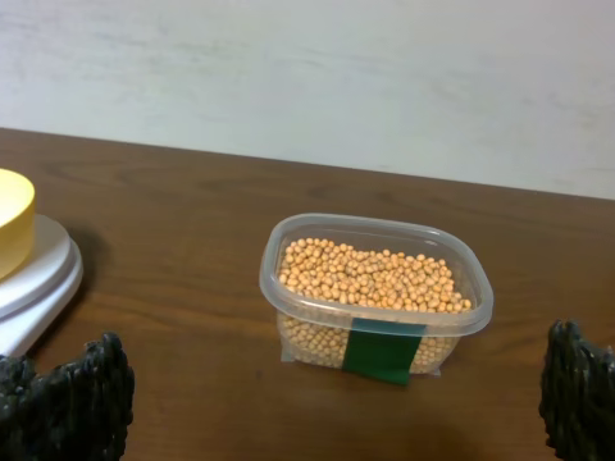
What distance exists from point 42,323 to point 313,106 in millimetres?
418

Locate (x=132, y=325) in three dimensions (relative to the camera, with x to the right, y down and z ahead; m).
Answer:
(-0.133, 0.073, 0.322)

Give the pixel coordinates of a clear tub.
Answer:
[369, 223]

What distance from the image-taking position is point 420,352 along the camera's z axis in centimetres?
27.7

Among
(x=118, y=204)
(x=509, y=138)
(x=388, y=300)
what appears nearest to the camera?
(x=388, y=300)

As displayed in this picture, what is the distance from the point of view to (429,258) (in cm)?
33.1

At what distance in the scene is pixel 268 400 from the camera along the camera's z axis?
275 mm

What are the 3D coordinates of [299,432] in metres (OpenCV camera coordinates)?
(-0.005, 0.125, 0.258)

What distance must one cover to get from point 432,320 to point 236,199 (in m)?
0.313

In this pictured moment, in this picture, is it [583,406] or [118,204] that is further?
[118,204]

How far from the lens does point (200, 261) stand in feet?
1.299

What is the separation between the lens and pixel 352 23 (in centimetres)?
52.6

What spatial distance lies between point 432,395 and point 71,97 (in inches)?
23.23

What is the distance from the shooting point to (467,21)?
51.9cm

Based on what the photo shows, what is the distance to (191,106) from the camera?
1.923 feet

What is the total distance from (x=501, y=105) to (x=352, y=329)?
0.463m

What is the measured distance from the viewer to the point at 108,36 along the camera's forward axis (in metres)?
0.543

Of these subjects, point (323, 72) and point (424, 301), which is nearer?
point (424, 301)
